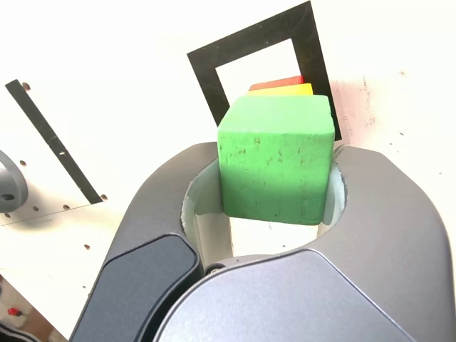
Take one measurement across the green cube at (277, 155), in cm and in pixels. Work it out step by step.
Real size ~ 3.8 cm
Edges: (218, 150), (331, 161)
Size in the image = sqrt((331 - 218)**2 + (161 - 150)**2) = 114 px
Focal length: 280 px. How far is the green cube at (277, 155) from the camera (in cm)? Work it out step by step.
Depth = focal length * real size / size in the image = 280 * 3.8 / 114 = 9.3 cm
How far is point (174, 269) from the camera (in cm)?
6.6
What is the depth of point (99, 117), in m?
0.270
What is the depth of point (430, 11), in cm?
17.6
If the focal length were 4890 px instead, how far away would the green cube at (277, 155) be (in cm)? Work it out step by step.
Depth = focal length * real size / size in the image = 4890 * 3.8 / 114 = 163.0 cm
